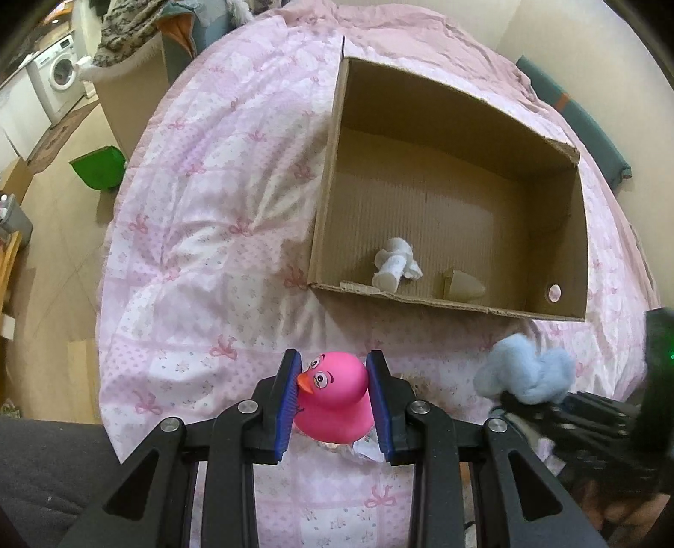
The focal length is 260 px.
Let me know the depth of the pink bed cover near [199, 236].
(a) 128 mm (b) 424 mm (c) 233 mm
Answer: c
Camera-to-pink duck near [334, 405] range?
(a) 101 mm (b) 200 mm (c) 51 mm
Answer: a
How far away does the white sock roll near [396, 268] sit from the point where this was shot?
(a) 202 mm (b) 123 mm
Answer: a
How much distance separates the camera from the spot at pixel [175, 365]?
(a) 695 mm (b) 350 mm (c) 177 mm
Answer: c
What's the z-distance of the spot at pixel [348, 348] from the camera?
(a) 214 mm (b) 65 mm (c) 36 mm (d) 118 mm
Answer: a
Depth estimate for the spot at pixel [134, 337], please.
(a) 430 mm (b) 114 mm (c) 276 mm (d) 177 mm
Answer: d
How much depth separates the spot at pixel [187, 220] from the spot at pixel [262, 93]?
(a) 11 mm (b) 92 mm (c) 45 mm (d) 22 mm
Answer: b
